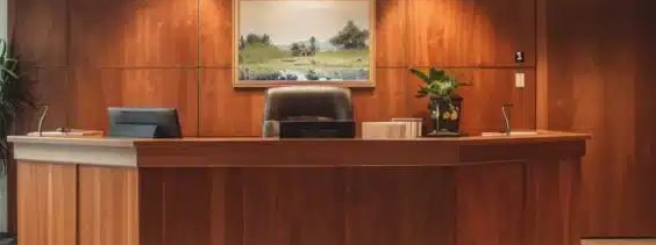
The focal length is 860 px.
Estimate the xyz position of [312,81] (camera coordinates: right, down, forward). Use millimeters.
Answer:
(-147, -375, 7900)

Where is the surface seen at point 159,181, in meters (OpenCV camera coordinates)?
(-0.87, 0.31, 4.38)

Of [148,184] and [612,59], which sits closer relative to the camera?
[148,184]

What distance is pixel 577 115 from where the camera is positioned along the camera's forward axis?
8.26 metres

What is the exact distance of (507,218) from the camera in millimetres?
4843

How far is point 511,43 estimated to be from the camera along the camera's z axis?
8.06 metres

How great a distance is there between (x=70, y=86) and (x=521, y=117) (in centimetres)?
419

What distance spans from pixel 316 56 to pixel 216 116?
3.54ft

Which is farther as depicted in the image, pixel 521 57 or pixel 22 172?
pixel 521 57

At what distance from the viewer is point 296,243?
14.6 feet

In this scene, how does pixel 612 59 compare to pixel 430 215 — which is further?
pixel 612 59

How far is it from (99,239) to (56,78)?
140 inches

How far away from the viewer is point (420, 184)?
4508 mm

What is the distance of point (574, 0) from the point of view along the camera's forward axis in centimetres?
824

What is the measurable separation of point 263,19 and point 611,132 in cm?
349

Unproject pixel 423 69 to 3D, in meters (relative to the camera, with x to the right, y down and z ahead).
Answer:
(0.89, -0.50, 7.98)

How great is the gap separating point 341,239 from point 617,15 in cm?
493

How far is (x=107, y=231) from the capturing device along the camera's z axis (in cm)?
453

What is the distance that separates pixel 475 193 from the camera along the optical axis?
465 centimetres

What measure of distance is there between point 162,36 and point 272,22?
1019mm

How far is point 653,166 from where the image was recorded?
328 inches
